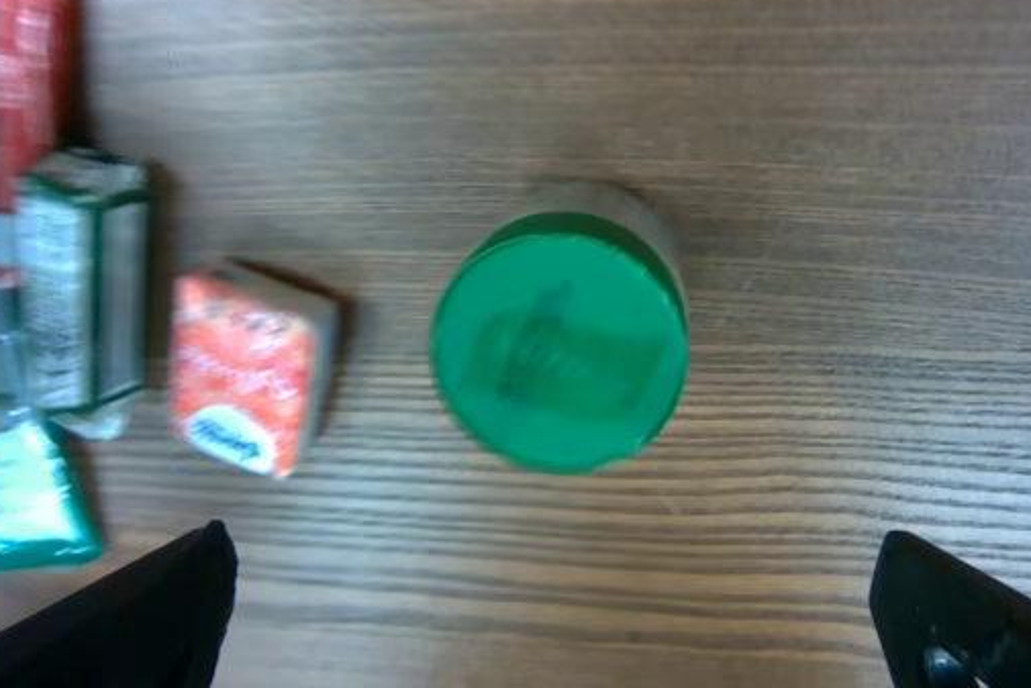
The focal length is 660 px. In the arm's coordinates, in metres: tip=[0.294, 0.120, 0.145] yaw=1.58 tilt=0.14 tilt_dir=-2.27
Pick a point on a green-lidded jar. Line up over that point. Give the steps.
Green-lidded jar: pixel (562, 331)
Spot straight below the gripper: (587, 362)
Error right in the picture ≈ -0.007 m
Error up in the picture ≈ 0.008 m
Picture right, in the arm's axes = (cos(yaw), sin(yaw)) = (cos(1.58), sin(1.58)) = (-0.009, 1.000)
Picture up, in the arm's axes = (-sin(yaw), cos(yaw)) = (-1.000, -0.009)
Move = error right × picture right + error up × picture up = -0.007 × (-0.009, 1.000) + 0.008 × (-1.000, -0.009) = (-0.008, -0.007) m
New position = tip + move = (0.294, 0.120) + (-0.008, -0.007) = (0.286, 0.113) m
Length of the move = √((-0.008)² + (-0.007)²) = 0.011 m
Lined up already (within 0.02 m)? 0.011 < 0.02, so yes
